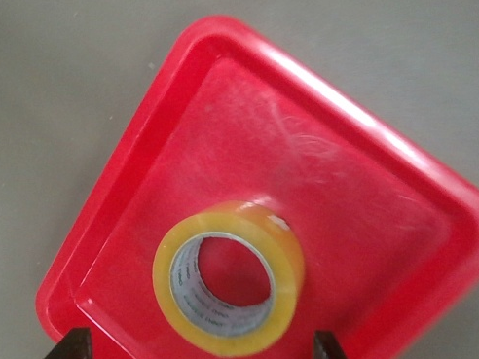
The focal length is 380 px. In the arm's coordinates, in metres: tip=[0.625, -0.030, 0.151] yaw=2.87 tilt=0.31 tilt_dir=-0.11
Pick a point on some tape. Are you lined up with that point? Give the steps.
Tape: pixel (230, 331)
Going straight down, the gripper lands at: (259, 264)
Error right in the picture: about -0.026 m
Error up in the picture: about -0.061 m
Picture right, in the arm's axes = (cos(yaw), sin(yaw)) = (cos(2.87), sin(2.87)) = (-0.963, 0.268)
Picture up, in the arm's axes = (-sin(yaw), cos(yaw)) = (-0.268, -0.963)
Move = error right * picture right + error up * picture up = -0.026 * (-0.963, 0.268) + (-0.061) * (-0.268, -0.963) = (0.041, 0.052) m
Goal = tip + move = (0.625, -0.030) + (0.041, 0.052) = (0.666, 0.022) m
Distance to move = sqrt(0.041^2 + 0.052^2) = 0.066 m
Lined up (within 0.02 m)? 0.066 >= 0.02, so no
